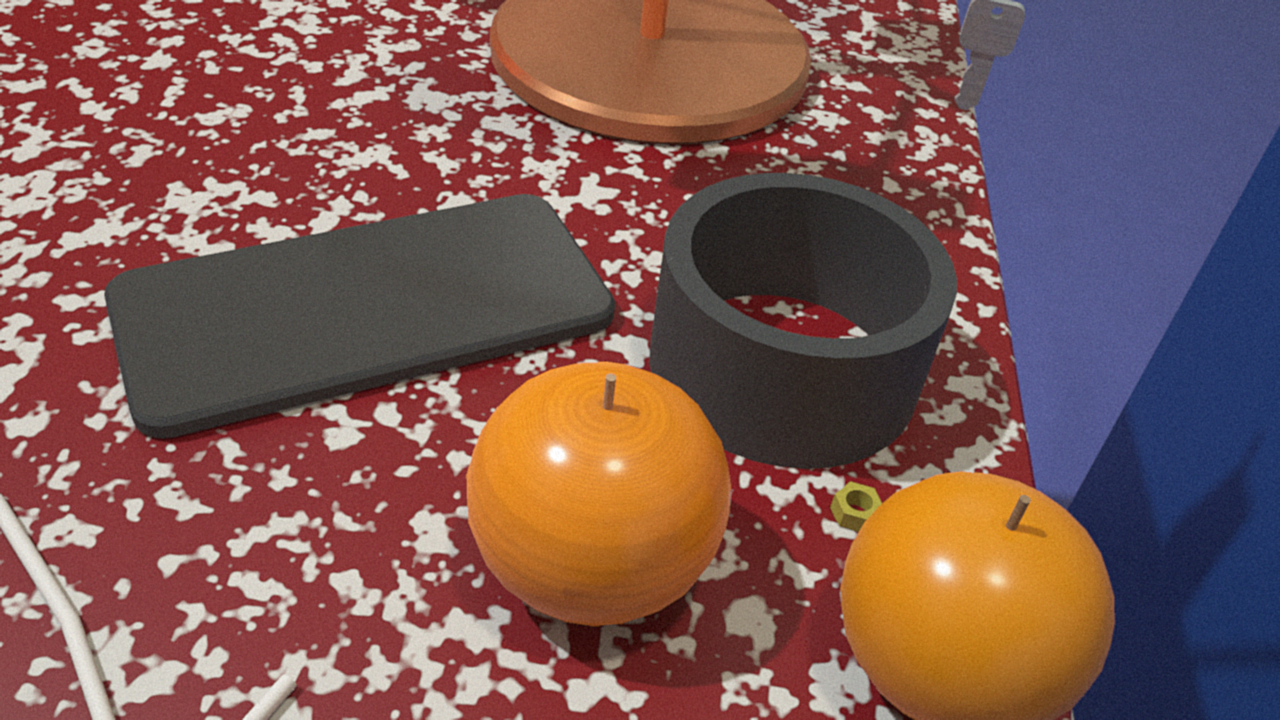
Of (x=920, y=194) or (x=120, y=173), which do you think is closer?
(x=120, y=173)

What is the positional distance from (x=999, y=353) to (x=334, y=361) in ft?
0.75

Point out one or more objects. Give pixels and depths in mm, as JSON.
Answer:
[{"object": "key", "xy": [986, 43], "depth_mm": 384}, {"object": "phone", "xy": [347, 311], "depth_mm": 377}]

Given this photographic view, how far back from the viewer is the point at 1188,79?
2489 mm

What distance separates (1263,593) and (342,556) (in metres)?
0.72

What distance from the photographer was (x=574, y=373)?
0.29 meters

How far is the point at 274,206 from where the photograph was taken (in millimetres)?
427

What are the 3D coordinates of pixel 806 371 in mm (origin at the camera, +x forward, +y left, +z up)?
(327, -48, -3)

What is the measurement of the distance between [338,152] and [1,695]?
0.25 m

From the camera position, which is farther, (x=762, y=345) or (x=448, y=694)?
(x=762, y=345)

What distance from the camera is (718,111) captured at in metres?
0.48

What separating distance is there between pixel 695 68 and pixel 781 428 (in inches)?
8.73

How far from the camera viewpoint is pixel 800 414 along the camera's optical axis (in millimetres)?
339

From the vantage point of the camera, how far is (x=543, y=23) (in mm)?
523

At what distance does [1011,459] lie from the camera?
0.37m

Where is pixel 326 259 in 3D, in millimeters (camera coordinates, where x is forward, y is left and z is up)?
(395, 109, 35)

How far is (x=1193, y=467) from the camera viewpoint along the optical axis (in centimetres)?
93.7

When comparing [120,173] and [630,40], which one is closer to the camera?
[120,173]
